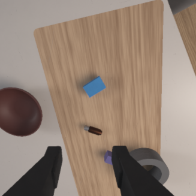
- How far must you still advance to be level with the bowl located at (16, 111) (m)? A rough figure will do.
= 0.28
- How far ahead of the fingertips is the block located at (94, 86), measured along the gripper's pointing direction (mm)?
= 249
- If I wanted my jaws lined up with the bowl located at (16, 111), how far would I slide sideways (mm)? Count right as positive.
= -192
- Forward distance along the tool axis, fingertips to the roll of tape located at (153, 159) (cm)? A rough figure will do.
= 21
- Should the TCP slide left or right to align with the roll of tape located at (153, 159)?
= right
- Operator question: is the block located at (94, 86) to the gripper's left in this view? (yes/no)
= No.
